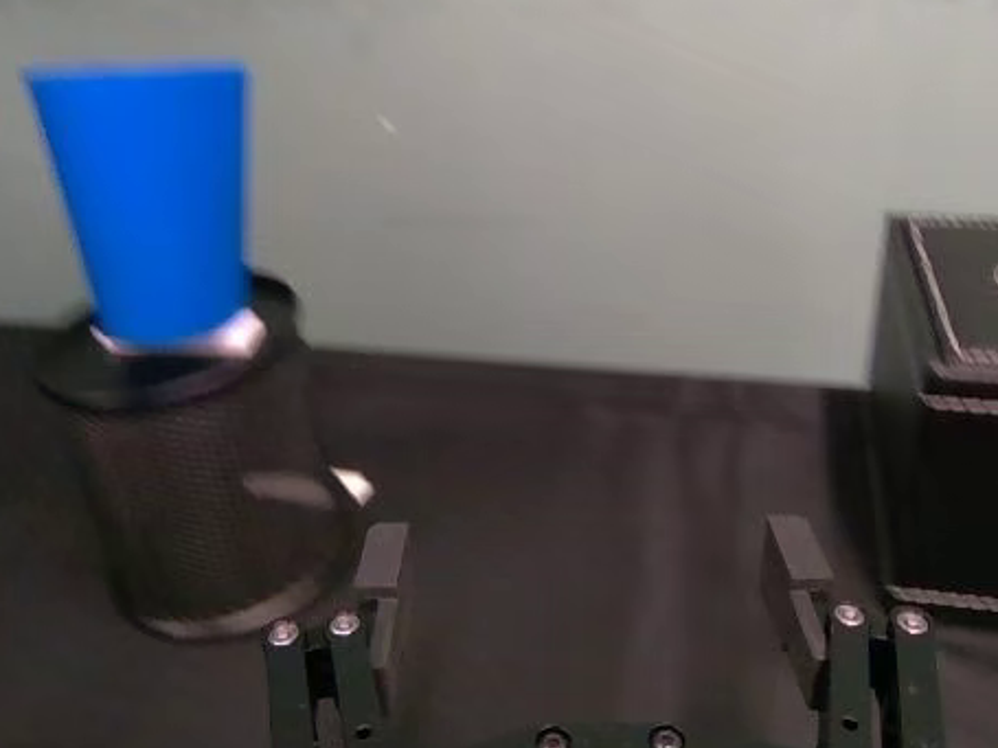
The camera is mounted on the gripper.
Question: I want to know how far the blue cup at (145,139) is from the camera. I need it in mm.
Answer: Approx. 238 mm

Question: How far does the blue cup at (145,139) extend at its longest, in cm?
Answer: Approx. 8 cm

